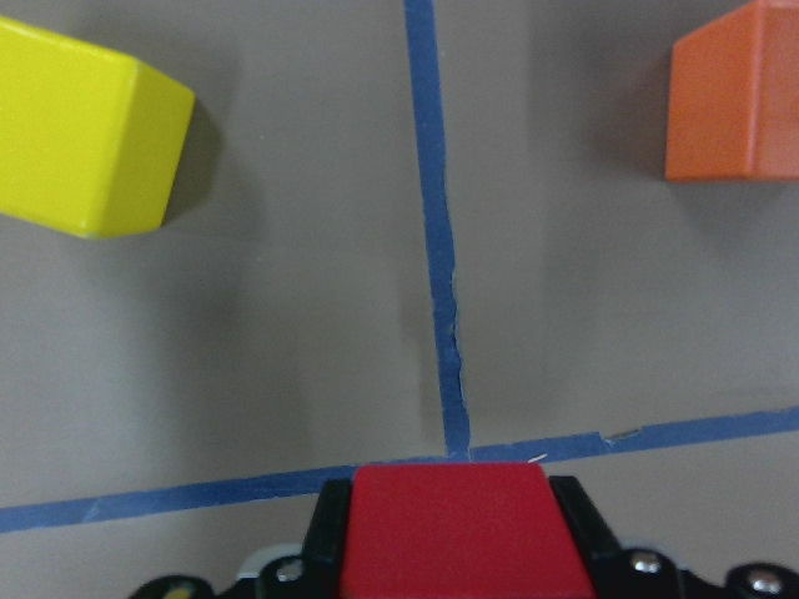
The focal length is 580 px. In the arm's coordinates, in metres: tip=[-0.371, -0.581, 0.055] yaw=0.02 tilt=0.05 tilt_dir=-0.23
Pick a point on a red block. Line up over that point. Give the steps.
Red block: pixel (453, 530)
Going straight down, the gripper lands at: (428, 432)
Gap right in the image ≈ -0.003 m
Gap up in the image ≈ 0.016 m, ignoring height (the point only appears below the landing spot because of the viewpoint)
Image right, in the arm's axes = (cos(yaw), sin(yaw)) = (cos(0.02), sin(0.02)) = (1.000, 0.020)
Image up, in the arm's axes = (-sin(yaw), cos(yaw)) = (-0.020, 1.000)
Move = gap right × image right + gap up × image up = -0.003 × (1.000, 0.020) + 0.016 × (-0.020, 1.000) = (-0.003, 0.016) m
Goal = tip + move = (-0.371, -0.581) + (-0.003, 0.016) = (-0.374, -0.565) m
Length of the move = √((-0.003)² + 0.016²) = 0.016 m
Lined up before moving (within 0.02 m)? 0.016 < 0.02, so yes
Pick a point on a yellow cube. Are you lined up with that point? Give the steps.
Yellow cube: pixel (93, 121)
Going straight down, the gripper lands at: (428, 432)
Gap right in the image ≈ -0.089 m
Gap up in the image ≈ 0.107 m
Image right, in the arm's axes = (cos(yaw), sin(yaw)) = (cos(0.02), sin(0.02)) = (1.000, 0.020)
Image up, in the arm's axes = (-sin(yaw), cos(yaw)) = (-0.020, 1.000)
Move = gap right × image right + gap up × image up = -0.089 × (1.000, 0.020) + 0.107 × (-0.020, 1.000) = (-0.091, 0.105) m
Goal = tip + move = (-0.371, -0.581) + (-0.091, 0.105) = (-0.462, -0.476) m
Length of the move = √((-0.091)² + 0.105²) = 0.139 m
Lined up (within 0.02 m)? 0.139 ≥ 0.02, so no
